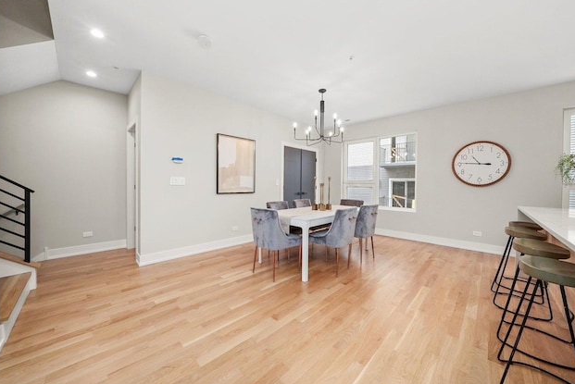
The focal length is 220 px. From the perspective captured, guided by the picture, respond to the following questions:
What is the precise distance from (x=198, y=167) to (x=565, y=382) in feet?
13.8

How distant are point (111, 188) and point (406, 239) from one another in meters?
5.74

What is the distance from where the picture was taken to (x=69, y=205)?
352cm

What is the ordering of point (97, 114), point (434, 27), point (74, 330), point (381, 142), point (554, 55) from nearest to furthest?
point (74, 330) → point (434, 27) → point (554, 55) → point (97, 114) → point (381, 142)

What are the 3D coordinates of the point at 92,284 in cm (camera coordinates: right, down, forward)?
(-221, 105, 255)

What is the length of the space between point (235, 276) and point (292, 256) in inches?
42.1

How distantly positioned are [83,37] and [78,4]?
22.1 inches

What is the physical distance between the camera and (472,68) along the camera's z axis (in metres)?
2.91

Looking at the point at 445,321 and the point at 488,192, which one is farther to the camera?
the point at 488,192

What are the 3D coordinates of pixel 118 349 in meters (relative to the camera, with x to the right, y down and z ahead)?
(-1.19, 1.10, 1.58)

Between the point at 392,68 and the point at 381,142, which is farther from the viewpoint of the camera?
the point at 381,142

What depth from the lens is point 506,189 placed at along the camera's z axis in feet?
12.3

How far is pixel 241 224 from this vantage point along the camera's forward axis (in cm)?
434

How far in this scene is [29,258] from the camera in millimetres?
2552

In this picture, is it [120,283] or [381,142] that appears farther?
[381,142]

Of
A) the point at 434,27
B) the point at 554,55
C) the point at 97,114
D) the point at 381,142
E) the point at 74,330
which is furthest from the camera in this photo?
the point at 381,142

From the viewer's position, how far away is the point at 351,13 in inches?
78.3

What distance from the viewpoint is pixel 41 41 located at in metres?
2.44

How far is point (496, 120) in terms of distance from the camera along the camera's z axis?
3.80 meters

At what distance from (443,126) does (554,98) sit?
55.0 inches

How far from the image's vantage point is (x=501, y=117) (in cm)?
376

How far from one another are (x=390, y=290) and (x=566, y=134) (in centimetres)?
366

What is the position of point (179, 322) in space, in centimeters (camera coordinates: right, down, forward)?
(-91, 109, 188)
